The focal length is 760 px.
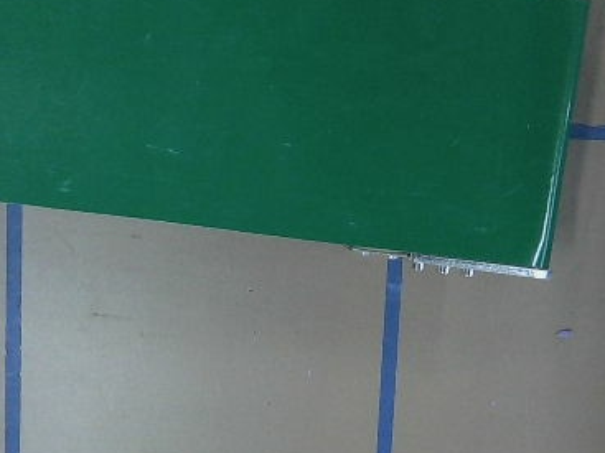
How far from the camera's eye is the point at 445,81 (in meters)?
0.42

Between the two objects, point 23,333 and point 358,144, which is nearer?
point 358,144

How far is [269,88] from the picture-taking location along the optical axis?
0.42 metres

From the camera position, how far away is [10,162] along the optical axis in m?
0.41

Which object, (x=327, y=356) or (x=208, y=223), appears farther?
(x=327, y=356)

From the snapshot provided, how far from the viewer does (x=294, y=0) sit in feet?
1.36

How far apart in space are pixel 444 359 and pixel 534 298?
0.07 meters

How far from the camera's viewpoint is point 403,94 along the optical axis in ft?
1.38

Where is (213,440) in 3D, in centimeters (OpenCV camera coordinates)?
(-5.9, 14.2, 49.7)

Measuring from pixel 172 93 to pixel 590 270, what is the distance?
29.0cm

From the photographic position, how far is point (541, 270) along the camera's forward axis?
0.42 m

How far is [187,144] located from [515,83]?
0.18 meters

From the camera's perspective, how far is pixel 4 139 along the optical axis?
0.41 meters

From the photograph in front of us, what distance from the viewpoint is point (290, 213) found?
0.42 meters

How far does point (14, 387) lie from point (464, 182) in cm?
31.4

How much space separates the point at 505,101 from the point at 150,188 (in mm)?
200

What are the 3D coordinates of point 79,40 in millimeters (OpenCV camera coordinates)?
(-120, -100, 414)

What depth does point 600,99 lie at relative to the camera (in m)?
0.49

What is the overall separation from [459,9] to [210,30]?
13.5 cm

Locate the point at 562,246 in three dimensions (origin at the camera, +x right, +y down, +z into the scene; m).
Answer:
(0.169, 0.013, 0.497)

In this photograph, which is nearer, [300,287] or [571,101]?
[571,101]
